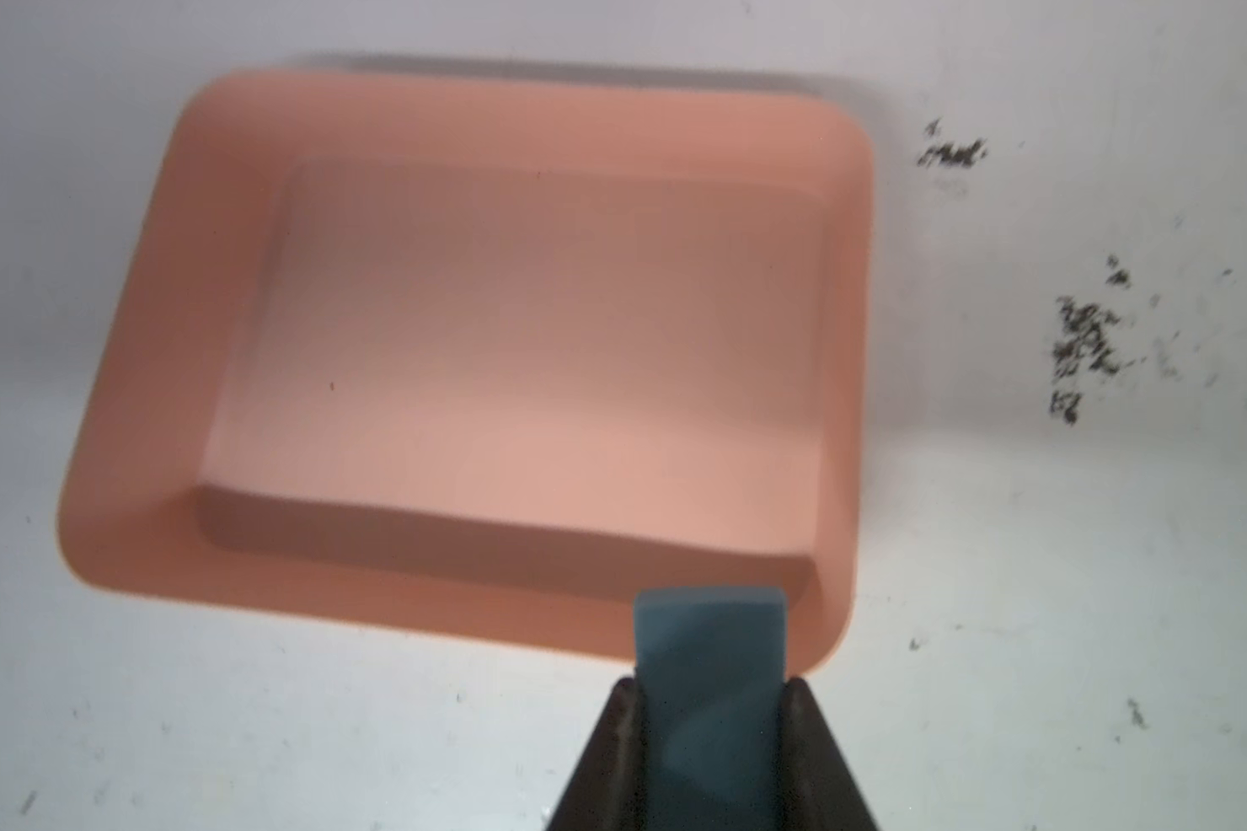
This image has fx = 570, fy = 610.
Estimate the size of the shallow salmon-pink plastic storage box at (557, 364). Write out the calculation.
Real size ≈ 27.4 cm
Edge pixels: (112, 329), (861, 388)
Size in pixels = √((861 − 112)² + (388 − 329)²) = 751 px
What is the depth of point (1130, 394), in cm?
21.9
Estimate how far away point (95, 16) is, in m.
0.287
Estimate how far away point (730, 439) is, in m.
0.221
